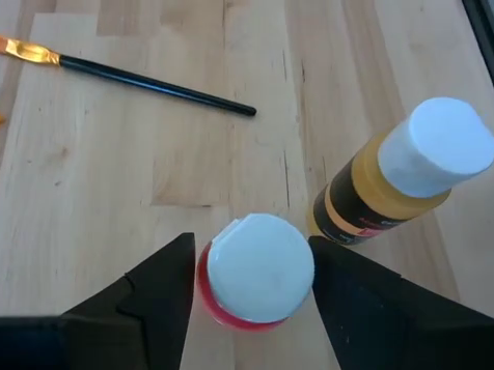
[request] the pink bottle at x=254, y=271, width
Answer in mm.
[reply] 33 mm.
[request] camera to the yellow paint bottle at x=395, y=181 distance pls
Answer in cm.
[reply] 11.1 cm.
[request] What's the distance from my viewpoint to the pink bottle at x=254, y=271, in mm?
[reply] 87 mm.
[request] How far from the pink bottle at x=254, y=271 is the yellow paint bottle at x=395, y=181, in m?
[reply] 0.059 m.
